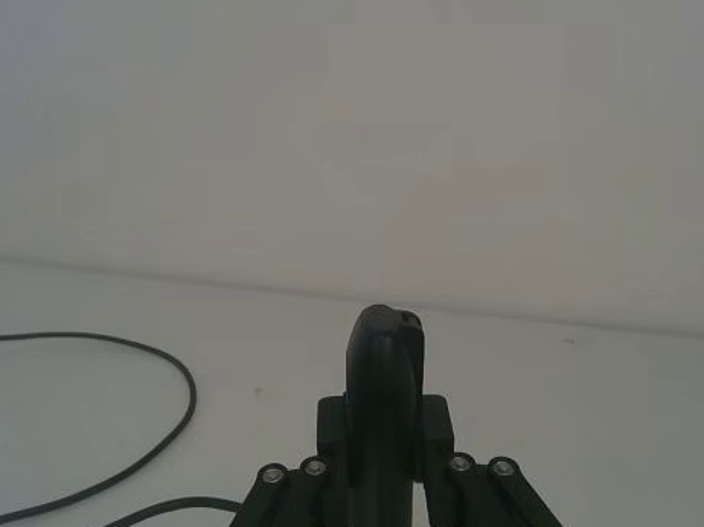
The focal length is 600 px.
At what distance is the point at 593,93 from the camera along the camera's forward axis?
48.8cm

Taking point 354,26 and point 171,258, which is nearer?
point 354,26

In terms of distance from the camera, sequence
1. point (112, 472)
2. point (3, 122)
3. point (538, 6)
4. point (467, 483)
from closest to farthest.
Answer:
point (467, 483) < point (112, 472) < point (538, 6) < point (3, 122)

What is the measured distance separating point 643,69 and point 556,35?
74 mm

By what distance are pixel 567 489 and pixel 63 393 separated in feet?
1.186

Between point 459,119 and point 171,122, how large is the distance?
0.886ft

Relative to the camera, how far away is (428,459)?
0.150 meters

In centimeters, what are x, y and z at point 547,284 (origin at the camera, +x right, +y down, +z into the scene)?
(18.8, 2.0, 57.3)

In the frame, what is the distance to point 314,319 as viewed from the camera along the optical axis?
21.54 inches

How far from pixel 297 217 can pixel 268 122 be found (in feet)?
0.310

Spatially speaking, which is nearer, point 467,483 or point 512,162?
point 467,483

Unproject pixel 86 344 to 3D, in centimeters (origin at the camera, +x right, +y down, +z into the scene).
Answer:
(-22.4, 6.9, 50.2)

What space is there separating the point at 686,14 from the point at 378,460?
457mm

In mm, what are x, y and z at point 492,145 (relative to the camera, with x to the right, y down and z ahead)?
(122, -102, 523)

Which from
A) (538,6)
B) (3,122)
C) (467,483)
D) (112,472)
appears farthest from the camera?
(3,122)

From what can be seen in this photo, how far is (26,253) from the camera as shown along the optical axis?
0.665 m

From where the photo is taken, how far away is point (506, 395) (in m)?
0.443

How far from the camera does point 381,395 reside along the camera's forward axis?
0.501ft

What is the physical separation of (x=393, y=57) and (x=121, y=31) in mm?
247

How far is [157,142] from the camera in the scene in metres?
0.589

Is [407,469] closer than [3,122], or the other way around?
[407,469]

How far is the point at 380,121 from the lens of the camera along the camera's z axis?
53.3 centimetres

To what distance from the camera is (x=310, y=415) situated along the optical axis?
42.8cm
